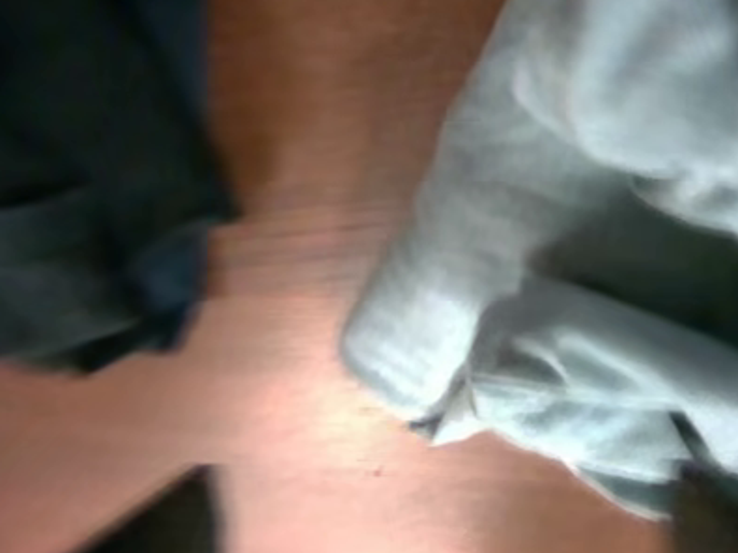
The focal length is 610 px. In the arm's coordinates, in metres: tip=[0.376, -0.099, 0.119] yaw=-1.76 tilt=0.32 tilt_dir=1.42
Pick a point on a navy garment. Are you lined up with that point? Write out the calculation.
Navy garment: pixel (42, 202)
Spot straight below the gripper: (511, 340)
Error right in the image: about -0.152 m
Error up in the image: about 0.010 m
Image right, in the arm's axes = (cos(yaw), sin(yaw)) = (cos(-1.76), sin(-1.76)) = (-0.188, -0.982)
Image up, in the arm's axes = (-sin(yaw), cos(yaw)) = (0.982, -0.188)
Move = error right * image right + error up * image up = -0.152 * (-0.188, -0.982) + 0.010 * (0.982, -0.188) = (0.038, 0.147) m
Goal = tip + move = (0.376, -0.099) + (0.038, 0.147) = (0.414, 0.048) m
Length of the move = sqrt(0.038^2 + 0.147^2) = 0.152 m
Lined up (within 0.02 m)? 0.152 >= 0.02, so no
